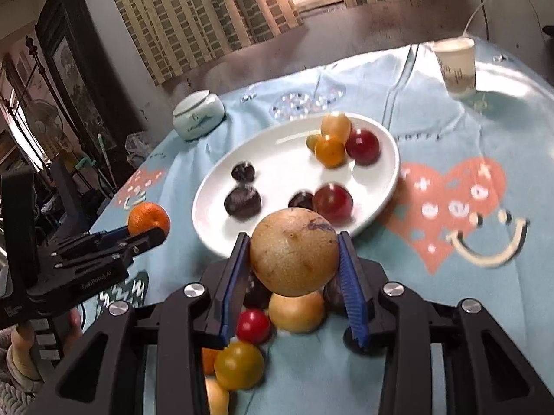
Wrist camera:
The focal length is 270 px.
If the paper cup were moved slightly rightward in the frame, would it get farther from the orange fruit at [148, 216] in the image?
yes
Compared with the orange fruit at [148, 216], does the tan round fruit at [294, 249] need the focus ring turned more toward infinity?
no
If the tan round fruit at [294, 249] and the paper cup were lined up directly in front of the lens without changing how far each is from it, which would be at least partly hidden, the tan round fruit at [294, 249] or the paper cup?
the paper cup
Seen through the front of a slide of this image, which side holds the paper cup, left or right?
right
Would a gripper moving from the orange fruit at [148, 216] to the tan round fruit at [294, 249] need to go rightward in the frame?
yes
